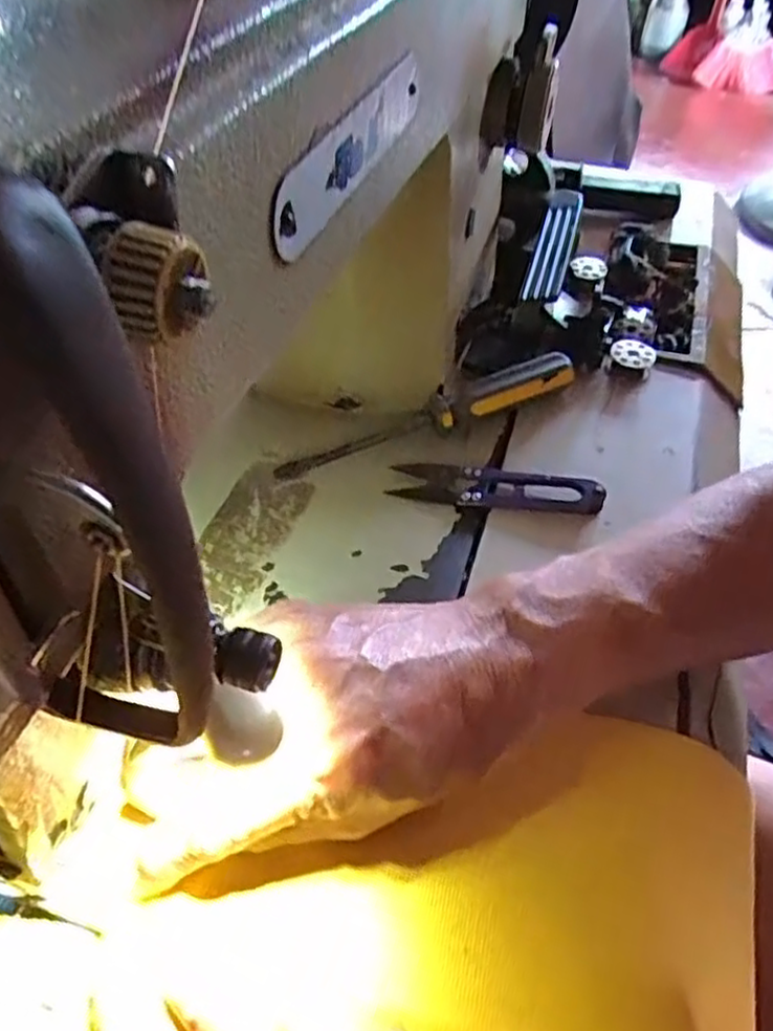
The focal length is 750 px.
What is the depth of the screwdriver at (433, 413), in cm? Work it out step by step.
Edges: (273, 476), (572, 362)
Physical span across the view ≈ 16.6 cm
Span in the image = √((572 - 273)² + (476 - 362)²) = 320 px
Depth = focal length × physical span / span in the image = 750 × 16.6 / 320 = 38.9 cm
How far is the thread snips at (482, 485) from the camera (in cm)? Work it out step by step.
Edges: (389, 490), (603, 504)
Physical span across the view ≈ 10.4 cm
Span in the image = √((603 - 389)² + (504 - 490)²) = 214 px
Depth = focal length × physical span / span in the image = 750 × 10.4 / 214 = 36.4 cm
